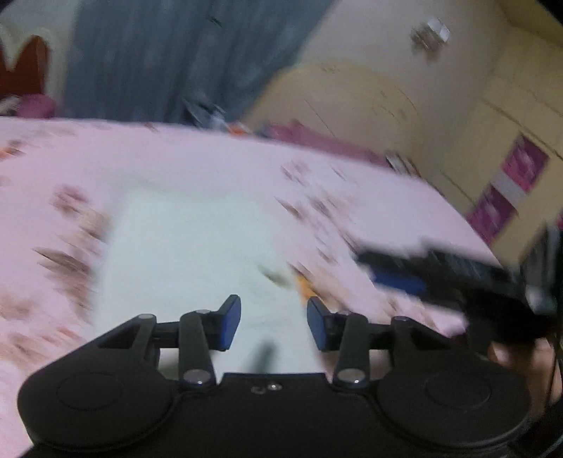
* **the pink floral bedsheet at <218, 165> to pixel <395, 162> straight line:** 1.92 m.
* **pixel <457, 208>–pixel <330, 77> distance:** 1.77 m.
* **pixel <358, 28>–the cream round panel at <352, 102> distance:** 0.54 m.
* **measured distance pixel <427, 267> to pixel <310, 157>:** 0.48 m.
* **pale cream cloth (x, y):** <183, 243>
